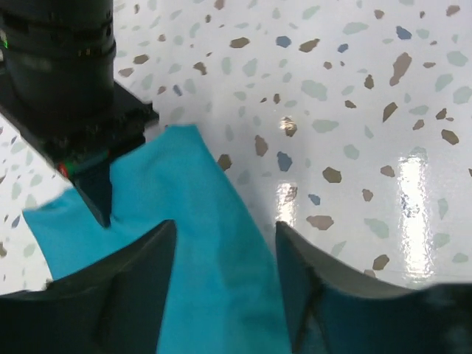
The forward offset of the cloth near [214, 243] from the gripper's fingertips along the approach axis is 1.2 in.
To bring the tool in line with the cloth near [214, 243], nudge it left.
